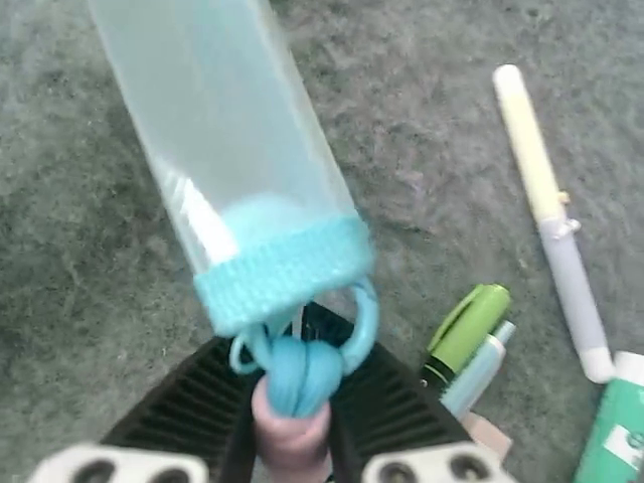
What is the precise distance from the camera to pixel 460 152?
7.90 inches

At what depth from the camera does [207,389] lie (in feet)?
0.31

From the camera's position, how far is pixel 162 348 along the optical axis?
0.567ft

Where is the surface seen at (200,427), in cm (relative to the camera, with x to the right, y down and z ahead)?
(-2.4, 3.5, 8.5)

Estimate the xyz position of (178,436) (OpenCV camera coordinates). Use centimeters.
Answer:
(-2.7, 3.5, 8.2)

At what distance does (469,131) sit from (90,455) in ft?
0.60

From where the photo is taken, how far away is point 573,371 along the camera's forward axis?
0.19 meters

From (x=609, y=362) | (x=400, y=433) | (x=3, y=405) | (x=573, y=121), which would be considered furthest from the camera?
(x=573, y=121)

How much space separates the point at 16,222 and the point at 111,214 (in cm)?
3.4

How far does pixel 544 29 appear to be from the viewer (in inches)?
8.54

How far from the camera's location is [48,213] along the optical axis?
174mm

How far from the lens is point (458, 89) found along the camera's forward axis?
205 millimetres

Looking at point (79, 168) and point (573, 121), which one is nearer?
point (79, 168)

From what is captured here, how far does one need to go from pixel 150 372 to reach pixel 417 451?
12.5 centimetres

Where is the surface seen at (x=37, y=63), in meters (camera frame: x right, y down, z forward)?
(-0.118, -0.072, 0.182)

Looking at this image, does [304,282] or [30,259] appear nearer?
[304,282]

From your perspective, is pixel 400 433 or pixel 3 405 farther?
pixel 3 405

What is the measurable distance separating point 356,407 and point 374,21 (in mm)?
174

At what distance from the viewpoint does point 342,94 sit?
19.8 cm

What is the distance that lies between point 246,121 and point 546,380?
0.542ft

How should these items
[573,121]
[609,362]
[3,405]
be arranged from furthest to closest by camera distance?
[573,121]
[609,362]
[3,405]

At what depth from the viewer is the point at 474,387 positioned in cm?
17.8
